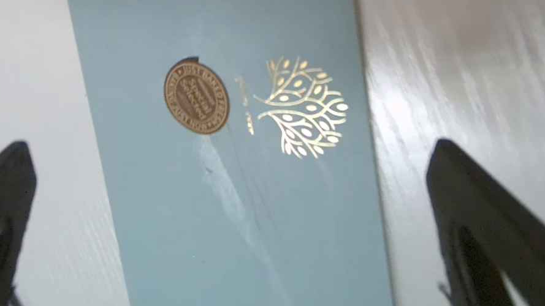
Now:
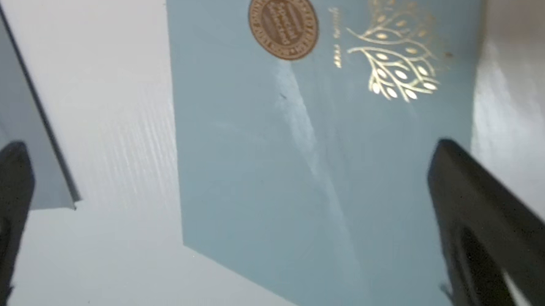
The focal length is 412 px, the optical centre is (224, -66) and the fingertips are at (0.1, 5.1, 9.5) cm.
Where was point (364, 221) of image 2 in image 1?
[303, 284]
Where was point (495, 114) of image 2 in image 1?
[395, 153]
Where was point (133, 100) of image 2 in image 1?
[68, 198]
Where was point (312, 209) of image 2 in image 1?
[254, 281]
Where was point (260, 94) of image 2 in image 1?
[187, 172]
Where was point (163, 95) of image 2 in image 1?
[97, 189]
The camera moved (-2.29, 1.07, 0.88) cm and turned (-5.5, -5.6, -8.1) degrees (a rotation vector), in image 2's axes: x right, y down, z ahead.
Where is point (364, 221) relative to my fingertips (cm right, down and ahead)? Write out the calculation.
In image 1: (303, 284)
Lens distortion: small
Without the rotation = (303, 284) rotated by (5.5, 5.6, 8.1) degrees = (293, 236)
Shift in x = 293 − 364 = -71 px
Pixels from centre = 293 − 224 = 69 px
Depth = (focal length × move right − pixels from centre × move ahead) ÷ shift = (412 × (-2.29) − 69 × 0.88) ÷ (-71) = (-943.48 − 60.72) ÷ (-71) = -1004.2 ÷ (-71) = 14.1 cm
Right of the camera ≈ 4.8 cm
Down from the camera ≈ 9.2 cm
Offset = (right, down, depth) − fingertips = (4.8, 9.2, 14.1) − (0.1, 5.1, 9.5) = (4.7, 4.1, 4.6) cm
If I closed now, would that point be between the fingertips? no
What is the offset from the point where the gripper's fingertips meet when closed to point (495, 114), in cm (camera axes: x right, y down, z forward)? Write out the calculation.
In image 1: (395, 153)
Lens distortion: small
Without the rotation = (395, 153) rotated by (5.5, 5.6, 8.1) degrees = (404, 137)
Shift in x = 404 − 495 = -91 px
Pixels from centre = 404 − 224 = 180 px
Depth = (focal length × move right − pixels from centre × move ahead) ÷ shift = (412 × (-2.29) − 180 × 0.88) ÷ (-91) = (-943.48 − 158.4) ÷ (-91) = -1101.88 ÷ (-91) = 12.1 cm
Right of the camera ≈ 7.9 cm
Down from the camera ≈ 4.9 cm
Offset = (right, down, depth) − fingertips = (7.9, 4.9, 12.1) − (0.1, 5.1, 9.5) = (7.8, -0.2, 2.6) cm
If I closed now, would that point be between the fingertips? no
